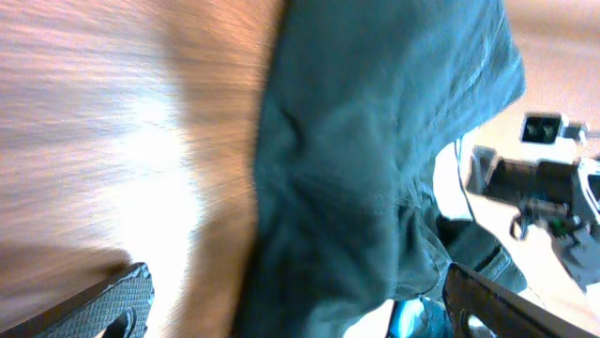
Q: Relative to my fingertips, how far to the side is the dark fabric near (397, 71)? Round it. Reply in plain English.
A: The off-center distance of the dark fabric near (397, 71) from the gripper centerline is 4cm right.
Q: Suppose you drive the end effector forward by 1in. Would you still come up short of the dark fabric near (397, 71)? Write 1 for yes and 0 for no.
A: 1
